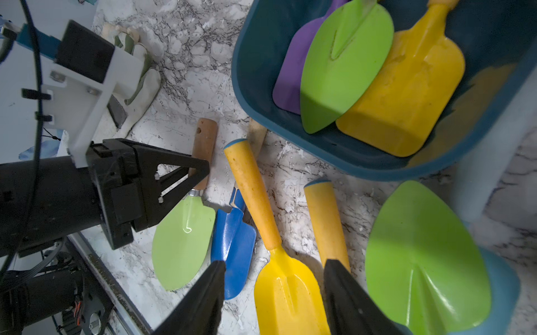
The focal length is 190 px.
Relative to the gripper, the big green blade at [426, 272] is on the right.
Looking down the gripper's axis, the fingertips are behind the big green blade at [426, 272] by 0.025 meters.
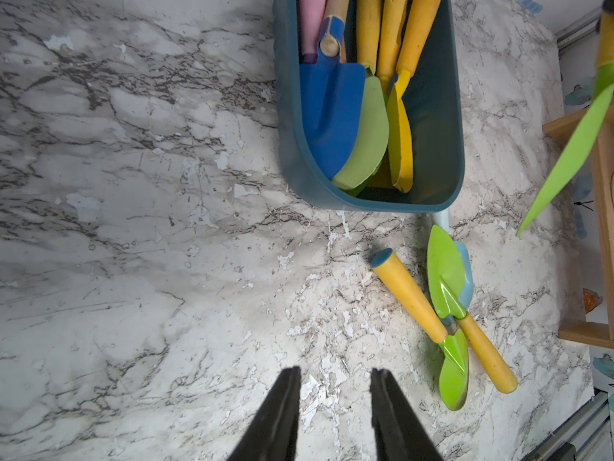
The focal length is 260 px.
Relative to the gripper, the pink handle is on the left.
Looking down the gripper's axis, the fingertips are behind the blue shovel by 0.162 meters.
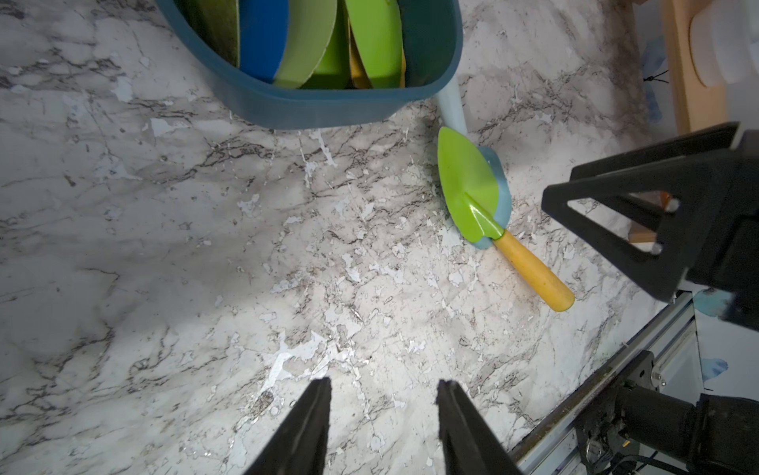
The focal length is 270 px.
Relative to the gripper, the shovel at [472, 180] is on the right.
Looking down the gripper's axis, the fingertips are behind the shovel by 0.161 meters.
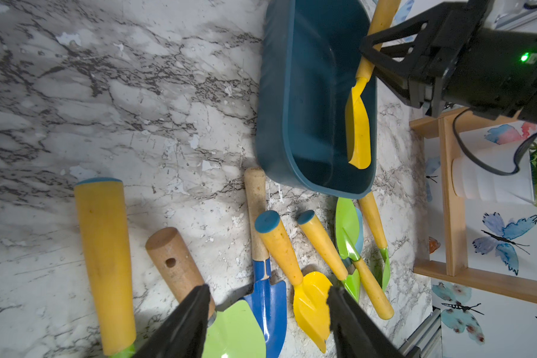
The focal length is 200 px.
Relative to the gripper, the yellow shovel at [356, 112] is on the right.
Looking down the gripper's axis, the fingertips are behind the yellow shovel at [356, 112] by 0.180 meters.
